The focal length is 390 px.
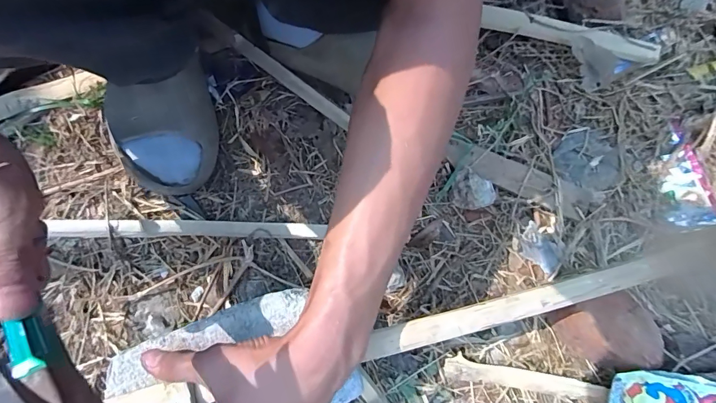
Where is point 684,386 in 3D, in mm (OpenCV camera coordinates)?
(272, 155, 341)

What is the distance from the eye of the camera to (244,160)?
464mm

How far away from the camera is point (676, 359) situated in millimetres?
377

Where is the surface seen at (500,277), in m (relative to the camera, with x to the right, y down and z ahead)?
(0.151, 0.082, 0.426)

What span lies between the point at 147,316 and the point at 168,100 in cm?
22.7

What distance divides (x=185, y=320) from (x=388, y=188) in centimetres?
26.4

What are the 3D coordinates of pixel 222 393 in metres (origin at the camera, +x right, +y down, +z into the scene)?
(-0.091, 0.128, 0.254)

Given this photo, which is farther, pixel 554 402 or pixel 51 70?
pixel 51 70

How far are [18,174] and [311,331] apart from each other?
0.636ft

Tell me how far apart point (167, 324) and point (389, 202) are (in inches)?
10.63

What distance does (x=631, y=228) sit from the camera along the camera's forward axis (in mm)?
433

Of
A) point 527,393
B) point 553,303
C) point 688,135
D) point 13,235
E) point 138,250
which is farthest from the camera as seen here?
point 688,135

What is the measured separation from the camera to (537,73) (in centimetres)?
50.8

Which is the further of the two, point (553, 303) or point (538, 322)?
point (538, 322)

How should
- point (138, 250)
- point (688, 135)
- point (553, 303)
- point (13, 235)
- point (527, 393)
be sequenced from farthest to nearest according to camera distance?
point (688, 135) → point (138, 250) → point (527, 393) → point (553, 303) → point (13, 235)

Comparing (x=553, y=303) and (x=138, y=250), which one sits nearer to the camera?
(x=553, y=303)

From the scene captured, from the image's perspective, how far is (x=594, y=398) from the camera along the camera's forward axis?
361mm

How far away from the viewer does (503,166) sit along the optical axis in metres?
0.45

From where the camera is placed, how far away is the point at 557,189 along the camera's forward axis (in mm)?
434

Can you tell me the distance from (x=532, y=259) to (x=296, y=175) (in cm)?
27.9

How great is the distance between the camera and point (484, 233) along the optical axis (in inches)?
17.41

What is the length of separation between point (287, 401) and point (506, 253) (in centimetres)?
28.7

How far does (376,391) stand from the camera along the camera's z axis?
369 mm
